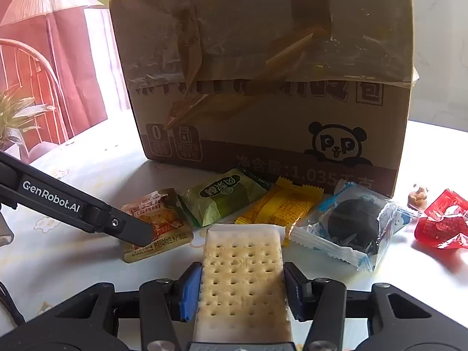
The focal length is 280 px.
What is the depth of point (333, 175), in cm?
22.1
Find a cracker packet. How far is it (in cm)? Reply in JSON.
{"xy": [213, 199], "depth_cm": 22.3}
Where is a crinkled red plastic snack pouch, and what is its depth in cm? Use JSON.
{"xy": [452, 223], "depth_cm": 16.1}
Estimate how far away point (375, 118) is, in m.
0.177
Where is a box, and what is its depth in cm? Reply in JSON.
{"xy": [201, 28], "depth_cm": 19.7}
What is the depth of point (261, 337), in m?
0.101
